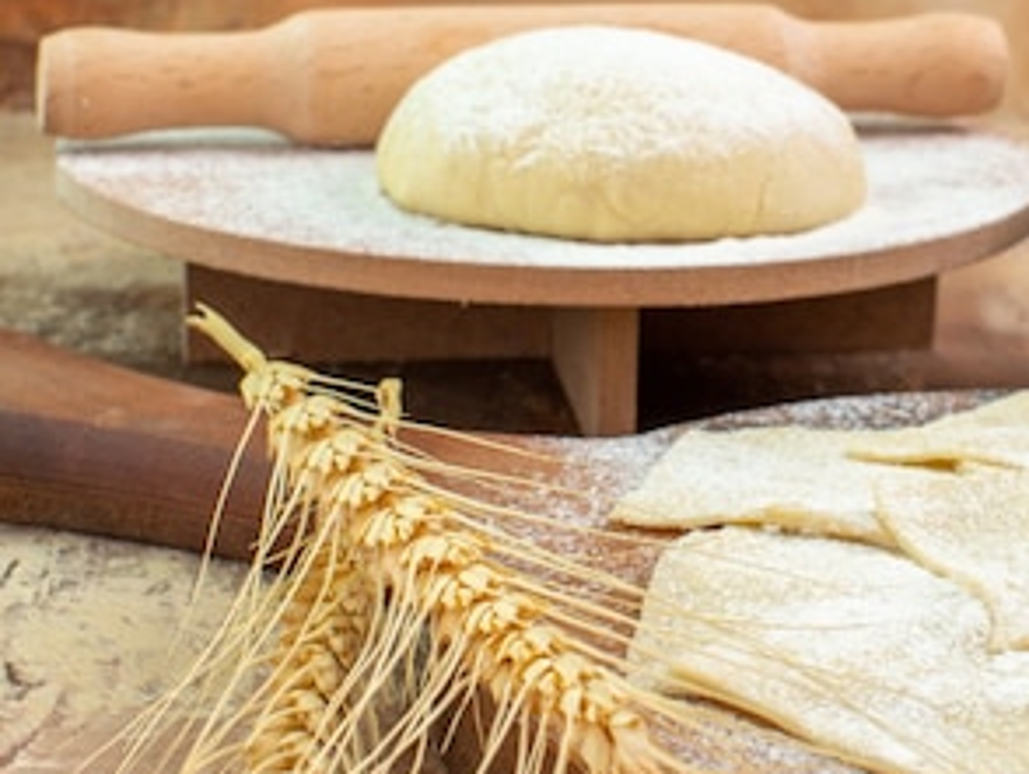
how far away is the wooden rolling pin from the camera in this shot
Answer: roughly 1.019 m
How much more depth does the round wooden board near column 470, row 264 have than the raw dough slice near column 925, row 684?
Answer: roughly 0.218 m
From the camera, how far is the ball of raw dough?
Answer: roughly 0.902 m
